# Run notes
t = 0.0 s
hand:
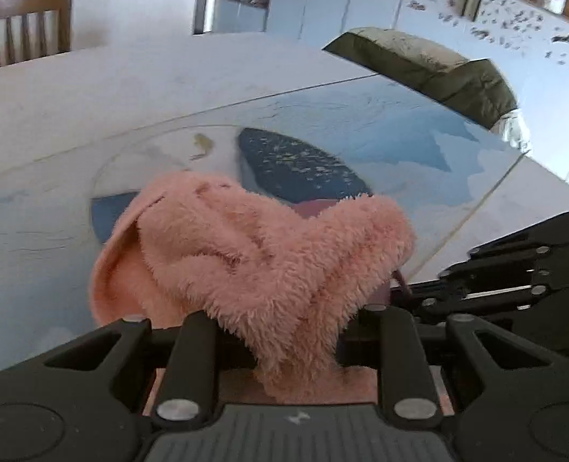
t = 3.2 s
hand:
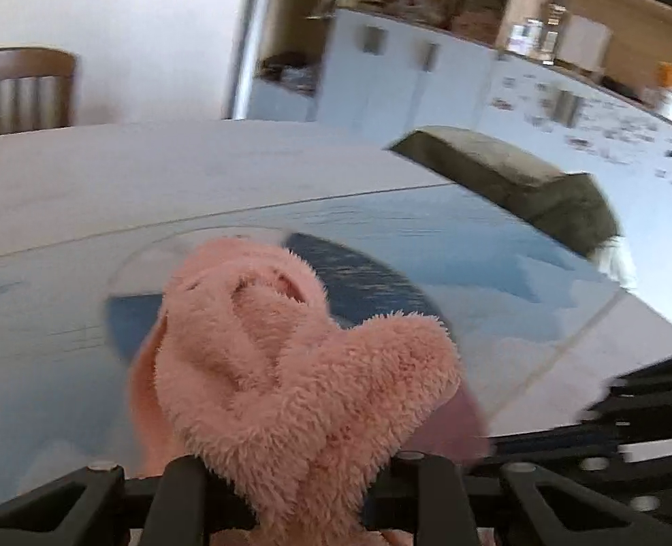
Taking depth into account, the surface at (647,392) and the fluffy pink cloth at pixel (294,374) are 17 centimetres apart.
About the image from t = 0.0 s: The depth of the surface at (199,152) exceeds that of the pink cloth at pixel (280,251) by 27 centimetres.
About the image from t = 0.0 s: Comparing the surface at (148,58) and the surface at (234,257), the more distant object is the surface at (148,58).
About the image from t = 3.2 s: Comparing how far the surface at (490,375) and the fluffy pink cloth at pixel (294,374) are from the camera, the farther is the surface at (490,375).
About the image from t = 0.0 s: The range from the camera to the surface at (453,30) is 182 centimetres.
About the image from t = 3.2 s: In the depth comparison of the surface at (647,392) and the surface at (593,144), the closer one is the surface at (647,392).
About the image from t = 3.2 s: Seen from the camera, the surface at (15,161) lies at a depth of 47 centimetres.
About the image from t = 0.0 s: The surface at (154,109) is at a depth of 44 centimetres.
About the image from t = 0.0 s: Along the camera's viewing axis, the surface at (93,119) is 40 centimetres out.
